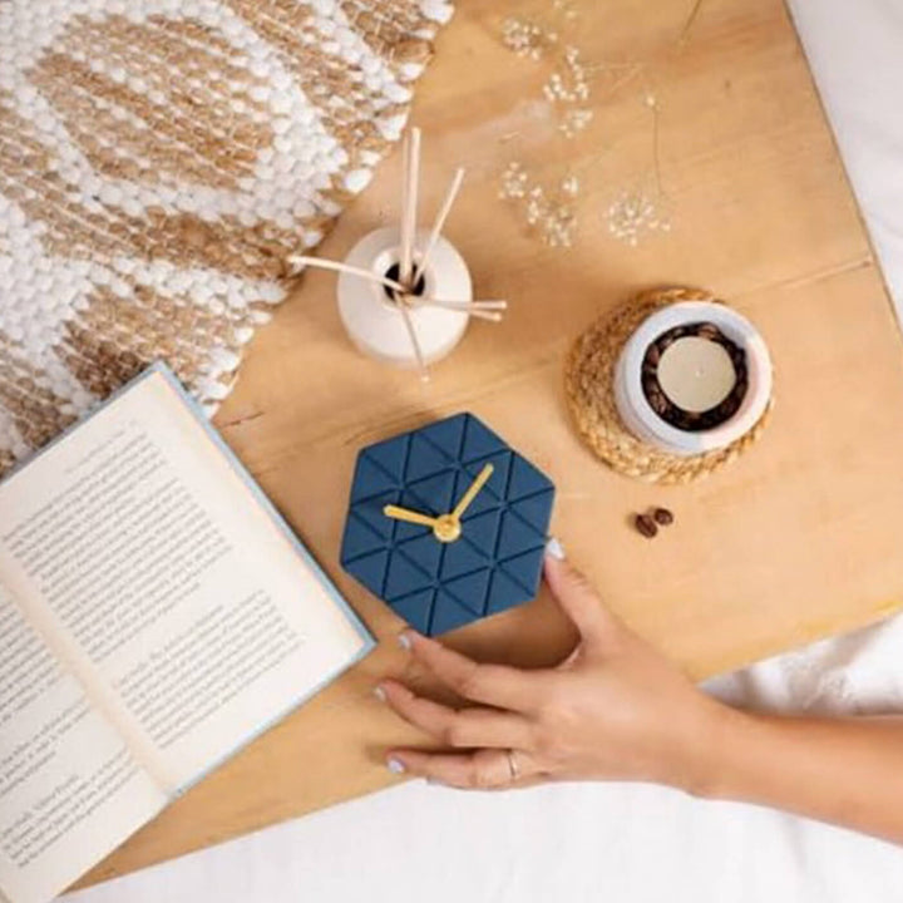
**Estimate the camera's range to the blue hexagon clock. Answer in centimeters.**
90

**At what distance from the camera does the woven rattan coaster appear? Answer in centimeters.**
93

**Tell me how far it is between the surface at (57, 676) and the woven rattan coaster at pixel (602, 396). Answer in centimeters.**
31

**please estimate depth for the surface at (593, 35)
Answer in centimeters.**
96

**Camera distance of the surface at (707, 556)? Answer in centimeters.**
95

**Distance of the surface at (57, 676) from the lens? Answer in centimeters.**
92

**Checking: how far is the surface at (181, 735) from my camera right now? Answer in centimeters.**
92

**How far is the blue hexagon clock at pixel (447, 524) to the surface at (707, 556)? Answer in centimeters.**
15

